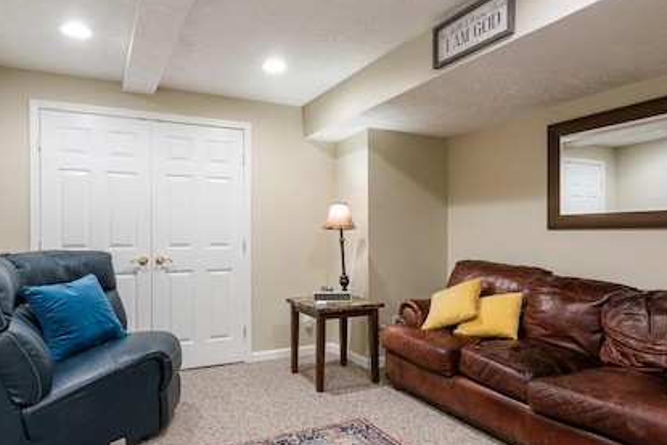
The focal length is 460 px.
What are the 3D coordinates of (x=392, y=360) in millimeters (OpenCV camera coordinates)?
(435, 1023, 3367)

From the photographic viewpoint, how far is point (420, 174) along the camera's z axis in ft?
14.0

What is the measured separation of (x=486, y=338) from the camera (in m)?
3.05

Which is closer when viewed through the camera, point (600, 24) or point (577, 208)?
point (600, 24)

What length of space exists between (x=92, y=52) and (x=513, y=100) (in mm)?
2918

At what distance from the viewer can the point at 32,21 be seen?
269 cm

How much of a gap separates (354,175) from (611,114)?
204cm

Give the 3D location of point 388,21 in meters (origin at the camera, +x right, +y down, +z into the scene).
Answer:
(0.31, -1.16, 2.68)

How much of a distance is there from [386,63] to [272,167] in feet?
5.19

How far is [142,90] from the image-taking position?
375 centimetres

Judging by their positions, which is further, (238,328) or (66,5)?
(238,328)

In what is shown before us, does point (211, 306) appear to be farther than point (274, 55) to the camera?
Yes

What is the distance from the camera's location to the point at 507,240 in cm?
377

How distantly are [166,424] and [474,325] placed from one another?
6.71 ft

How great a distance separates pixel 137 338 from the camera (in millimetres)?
2793

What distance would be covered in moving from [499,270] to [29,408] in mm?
3021

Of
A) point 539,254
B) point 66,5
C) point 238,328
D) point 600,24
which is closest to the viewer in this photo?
point 600,24

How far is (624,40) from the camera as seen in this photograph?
224 centimetres

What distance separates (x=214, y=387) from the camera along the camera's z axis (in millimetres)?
3431

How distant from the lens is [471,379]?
107 inches

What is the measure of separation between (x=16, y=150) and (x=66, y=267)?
1136 mm

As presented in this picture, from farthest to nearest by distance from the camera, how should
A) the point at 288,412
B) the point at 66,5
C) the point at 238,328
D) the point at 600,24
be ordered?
the point at 238,328
the point at 288,412
the point at 66,5
the point at 600,24

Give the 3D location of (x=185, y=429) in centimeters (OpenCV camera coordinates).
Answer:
(-88, 123, 268)
